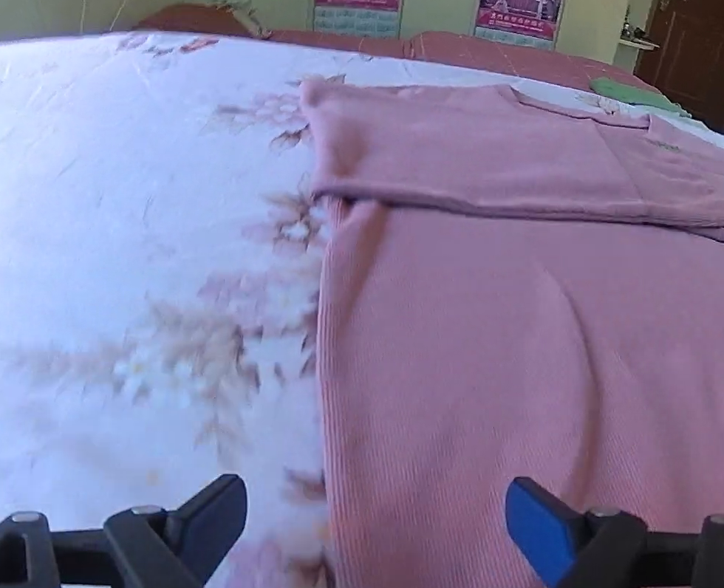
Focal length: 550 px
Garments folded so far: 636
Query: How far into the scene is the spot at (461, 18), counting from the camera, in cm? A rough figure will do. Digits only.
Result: 230
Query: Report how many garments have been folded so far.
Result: 636 garments
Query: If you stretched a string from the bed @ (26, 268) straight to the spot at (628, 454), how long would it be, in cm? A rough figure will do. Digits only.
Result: 30
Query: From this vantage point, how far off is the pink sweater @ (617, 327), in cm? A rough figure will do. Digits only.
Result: 25
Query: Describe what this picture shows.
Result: A pink ribbed garment with its sleeves folded across it lies on a white floral cloth, with two gripper jaws in the foreground and calendars on the wall behind.
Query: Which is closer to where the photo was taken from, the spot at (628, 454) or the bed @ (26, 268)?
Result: spot at (628, 454)
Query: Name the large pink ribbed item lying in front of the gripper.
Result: a long-sleeved top
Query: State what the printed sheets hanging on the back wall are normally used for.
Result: keeping track of dates
